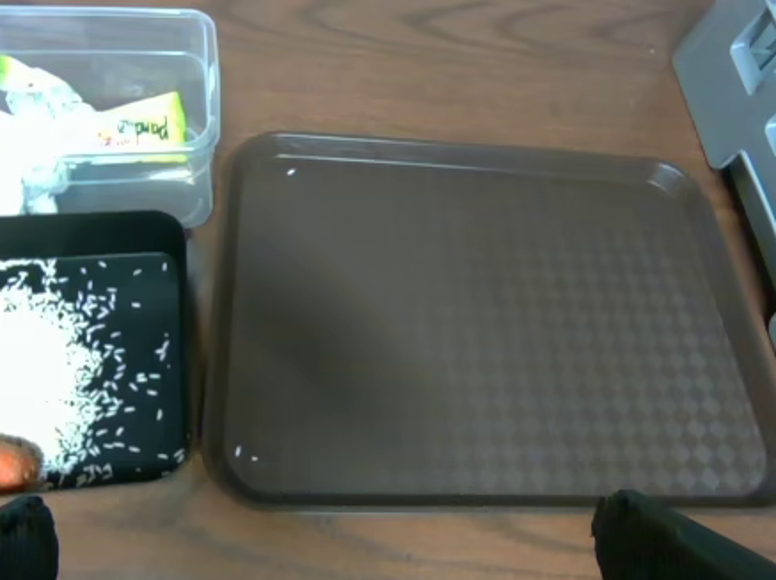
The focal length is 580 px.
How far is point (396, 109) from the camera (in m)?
0.52
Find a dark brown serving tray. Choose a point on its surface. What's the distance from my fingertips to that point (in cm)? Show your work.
Where the fingertips would meet: at (316, 523), depth ≈ 9.5 cm
Dark brown serving tray: at (489, 346), depth ≈ 42.1 cm
Ahead = object depth − fingertip depth = 42.1 − 9.5 = 32.6 cm
Right of the fingertips ≈ 12.2 cm
Down from the fingertips ≈ -1.4 cm
Straight-line distance = √(ahead² + right² + down²) = √(32.6² + 12.2² + (-1.4)²) = 34.8 cm
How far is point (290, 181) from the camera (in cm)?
46.8
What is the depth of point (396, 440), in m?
0.39
